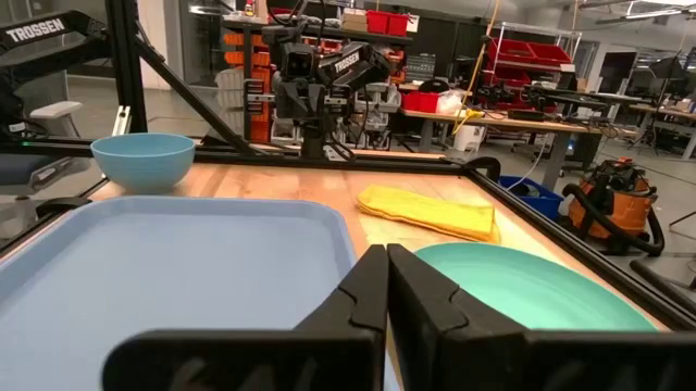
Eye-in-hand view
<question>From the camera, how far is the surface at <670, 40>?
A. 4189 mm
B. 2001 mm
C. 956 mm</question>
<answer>A</answer>
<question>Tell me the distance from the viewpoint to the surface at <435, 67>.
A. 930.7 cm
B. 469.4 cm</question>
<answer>B</answer>
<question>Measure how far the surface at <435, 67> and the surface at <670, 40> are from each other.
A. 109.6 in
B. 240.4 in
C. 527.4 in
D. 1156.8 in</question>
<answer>A</answer>
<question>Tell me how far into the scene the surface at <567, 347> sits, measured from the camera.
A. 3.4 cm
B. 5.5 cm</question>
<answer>A</answer>
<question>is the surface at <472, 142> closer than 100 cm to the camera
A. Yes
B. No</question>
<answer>B</answer>
